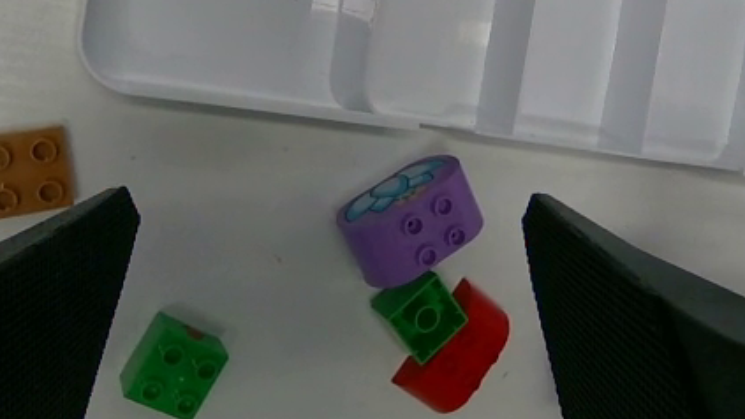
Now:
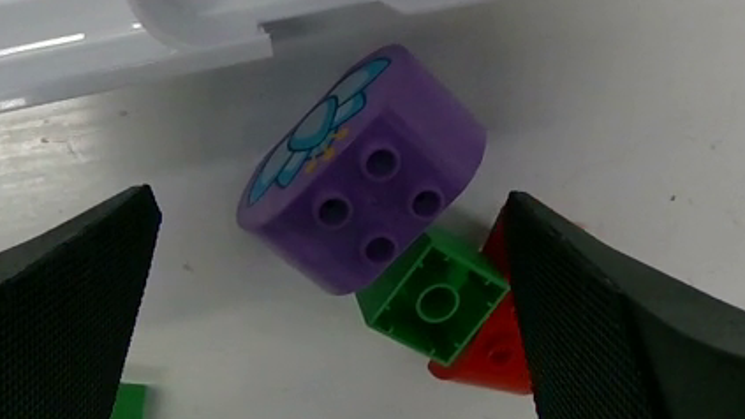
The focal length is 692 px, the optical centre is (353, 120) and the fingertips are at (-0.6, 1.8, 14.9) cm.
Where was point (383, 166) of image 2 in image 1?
[444, 208]
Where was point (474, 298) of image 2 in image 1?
[447, 322]
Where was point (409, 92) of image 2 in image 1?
[459, 177]
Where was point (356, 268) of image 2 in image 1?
[413, 265]
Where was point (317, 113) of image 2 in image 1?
[391, 182]
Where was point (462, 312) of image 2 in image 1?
[438, 329]
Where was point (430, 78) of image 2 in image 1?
[464, 176]
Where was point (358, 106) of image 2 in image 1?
[428, 178]
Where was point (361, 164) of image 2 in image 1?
[436, 203]
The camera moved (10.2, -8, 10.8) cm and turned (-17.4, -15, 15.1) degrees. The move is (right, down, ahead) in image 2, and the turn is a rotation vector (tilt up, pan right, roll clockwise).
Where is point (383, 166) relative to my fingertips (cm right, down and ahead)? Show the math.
Same point in image 1: (444, 208)
Lens distortion: small
Without the rotation = (444, 208) rotated by (17.4, 15, -15.1) degrees = (634, -59)
Parallax in x = 634 − 383 = 251 px
Pixels from centre = 634 − 353 = 281 px
Depth = (focal length × move right − pixels from centre × move ahead) / parallax = (692 × 10.2 − 281 × 10.8) / 251 = (7058.4 − 3034.8) / 251 = 4023.6 / 251 = 16.0 cm
Right of the camera = (x − centre x) × depth / focal length = (383 − 353) × 16.0 / 692 = 0.7 cm
Down from the camera = (y − centre y) × depth / focal length = (166 − 120) × 16.0 / 692 = 1.1 cm
From the fingertips = (right, down, depth) − fingertips = (0.7, 1.1, 16.0) − (-0.6, 1.8, 14.9) = (1.3, -0.7, 1.1) cm
Between the fingers? maybe
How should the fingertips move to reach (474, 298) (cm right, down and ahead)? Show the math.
Same point in image 1: (447, 322)
Lens distortion: small
Without the rotation = (447, 322) rotated by (17.4, 15, -15.1) degrees = (660, 58)
Parallax in y = 58 − 298 = -240 px
Pixels from centre = 58 − 120 = -62 px
Depth = (focal length × move down − pixels from centre × move ahead) / parallax = (692 × (-8) − (-62) × 10.8) / (-240) = (-5536 − (-669.6)) / (-240) = -4866.4 / (-240) = 20.3 cm
Right of the camera = (x − centre x) × depth / focal length = (474 − 353) × 20.3 / 692 = 3.5 cm
Down from the camera = (y − centre y) × depth / focal length = (298 − 120) × 20.3 / 692 = 5.2 cm
From the fingertips = (right, down, depth) − fingertips = (3.5, 5.2, 20.3) − (-0.6, 1.8, 14.9) = (4.1, 3.4, 5.4) cm
Between the fingers? no
